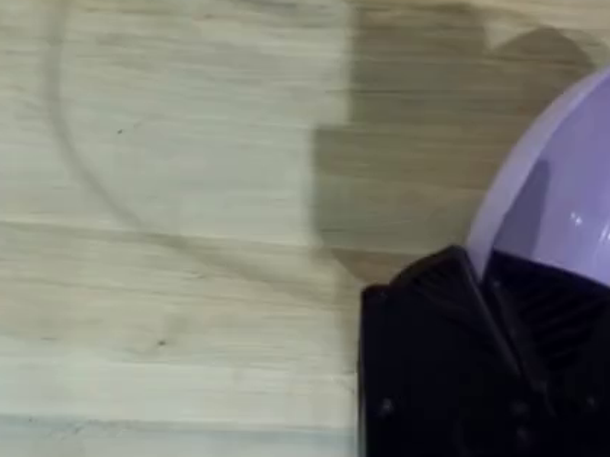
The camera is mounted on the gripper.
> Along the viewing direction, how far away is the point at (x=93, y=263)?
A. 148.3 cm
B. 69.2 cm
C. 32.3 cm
C
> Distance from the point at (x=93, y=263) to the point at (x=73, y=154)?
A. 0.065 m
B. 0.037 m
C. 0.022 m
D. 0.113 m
A
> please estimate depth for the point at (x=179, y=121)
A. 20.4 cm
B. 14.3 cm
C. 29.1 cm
C
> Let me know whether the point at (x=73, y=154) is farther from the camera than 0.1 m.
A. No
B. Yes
B
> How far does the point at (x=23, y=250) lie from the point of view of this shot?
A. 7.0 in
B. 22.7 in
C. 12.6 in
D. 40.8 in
C
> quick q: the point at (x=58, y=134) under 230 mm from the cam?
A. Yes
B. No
B
